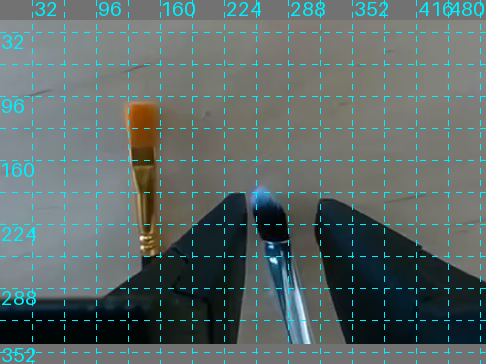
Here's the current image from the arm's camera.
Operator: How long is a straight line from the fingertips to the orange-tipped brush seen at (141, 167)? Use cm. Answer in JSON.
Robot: {"answer_cm": 4.0}
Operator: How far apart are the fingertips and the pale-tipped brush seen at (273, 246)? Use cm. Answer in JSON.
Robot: {"answer_cm": 1.0}
